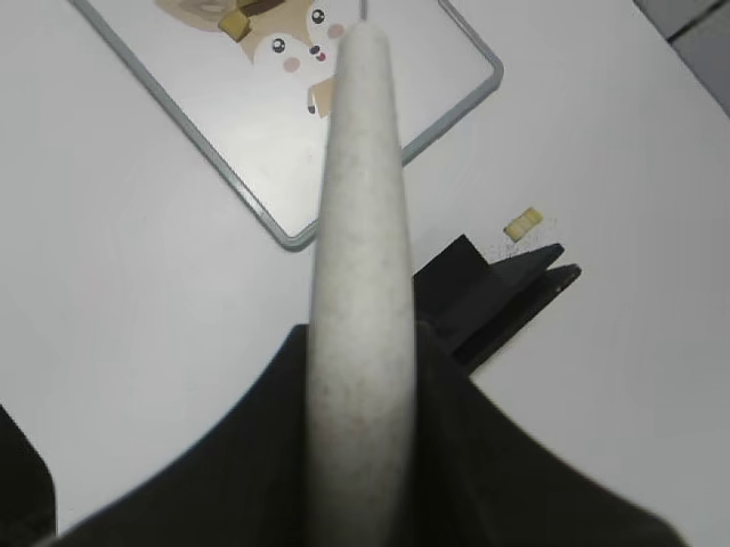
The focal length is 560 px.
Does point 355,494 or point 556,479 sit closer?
point 556,479

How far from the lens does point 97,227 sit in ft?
1.296

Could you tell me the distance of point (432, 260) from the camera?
1.371ft

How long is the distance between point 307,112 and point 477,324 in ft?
0.711

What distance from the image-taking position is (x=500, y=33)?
17.70 inches

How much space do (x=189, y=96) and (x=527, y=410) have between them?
0.339m

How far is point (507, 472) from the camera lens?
67mm

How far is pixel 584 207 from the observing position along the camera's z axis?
1.441 ft

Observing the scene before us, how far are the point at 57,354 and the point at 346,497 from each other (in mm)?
360

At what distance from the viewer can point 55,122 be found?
0.401 meters

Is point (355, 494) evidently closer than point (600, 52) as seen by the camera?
Yes

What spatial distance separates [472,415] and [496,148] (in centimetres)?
38.1

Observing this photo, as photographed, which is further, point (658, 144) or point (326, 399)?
point (658, 144)

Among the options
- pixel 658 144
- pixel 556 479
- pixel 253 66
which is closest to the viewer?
pixel 556 479

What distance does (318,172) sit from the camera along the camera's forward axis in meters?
0.414

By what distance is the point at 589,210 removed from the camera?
1.442 ft

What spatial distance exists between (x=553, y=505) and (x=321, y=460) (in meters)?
0.041

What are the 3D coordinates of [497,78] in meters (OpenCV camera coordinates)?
(0.102, -0.136, 0.439)

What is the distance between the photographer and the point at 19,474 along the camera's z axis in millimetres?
369

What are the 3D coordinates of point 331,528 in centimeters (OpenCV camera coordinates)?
(-0.6, 4.3, 8.8)

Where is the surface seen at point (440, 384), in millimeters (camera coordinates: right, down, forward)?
(12, 22, 92)

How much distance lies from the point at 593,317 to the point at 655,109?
0.584 ft

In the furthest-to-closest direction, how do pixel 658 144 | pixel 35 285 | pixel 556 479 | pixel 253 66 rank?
pixel 658 144 > pixel 253 66 > pixel 35 285 > pixel 556 479
